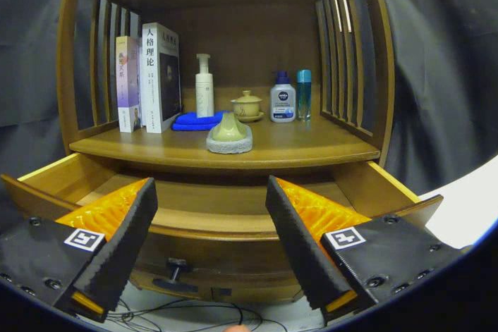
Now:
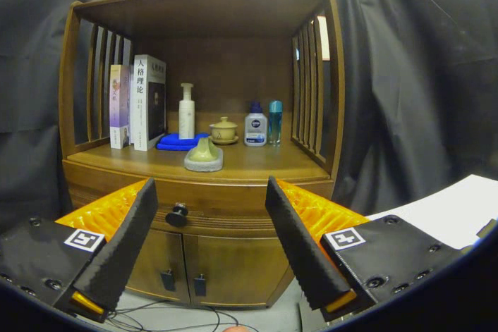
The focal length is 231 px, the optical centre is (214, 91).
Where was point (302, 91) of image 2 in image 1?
[333, 58]
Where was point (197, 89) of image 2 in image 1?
[215, 63]
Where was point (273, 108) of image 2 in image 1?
[301, 78]
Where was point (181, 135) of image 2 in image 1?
[199, 113]
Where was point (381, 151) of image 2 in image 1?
[408, 128]
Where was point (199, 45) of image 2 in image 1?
[214, 15]
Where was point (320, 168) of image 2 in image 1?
[364, 143]
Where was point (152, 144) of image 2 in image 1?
[167, 124]
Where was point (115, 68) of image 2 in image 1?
[121, 39]
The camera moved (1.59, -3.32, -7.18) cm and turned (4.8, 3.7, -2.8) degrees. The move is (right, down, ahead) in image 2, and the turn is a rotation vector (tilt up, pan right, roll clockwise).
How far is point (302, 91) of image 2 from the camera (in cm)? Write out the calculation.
Match in image 1: (333, 58)
Lens distortion: too large to triangulate
Depth by eye ≈ 58.7 cm
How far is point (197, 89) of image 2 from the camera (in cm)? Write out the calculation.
Match in image 1: (215, 63)
Lens distortion: small
Without the rotation = (215, 63) rotated by (-4.8, -3.7, 2.8) degrees = (201, 82)
Parallax in y = 82 − 89 = -7 px, too small to triangulate
Depth by eye ≈ 74.2 cm
